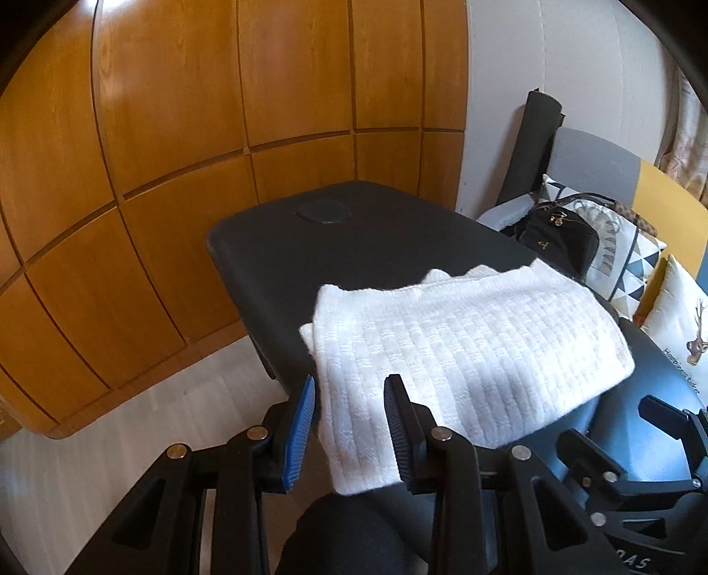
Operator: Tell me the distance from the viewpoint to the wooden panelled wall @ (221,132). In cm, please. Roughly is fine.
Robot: 54 cm
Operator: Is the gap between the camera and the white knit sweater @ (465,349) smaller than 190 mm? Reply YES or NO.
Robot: NO
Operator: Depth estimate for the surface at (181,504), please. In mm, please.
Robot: 46 mm
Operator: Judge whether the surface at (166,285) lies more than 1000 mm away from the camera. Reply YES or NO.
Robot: NO
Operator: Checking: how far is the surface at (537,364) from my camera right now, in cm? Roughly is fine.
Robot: 25 cm
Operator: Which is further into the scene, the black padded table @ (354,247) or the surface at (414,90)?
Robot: the surface at (414,90)
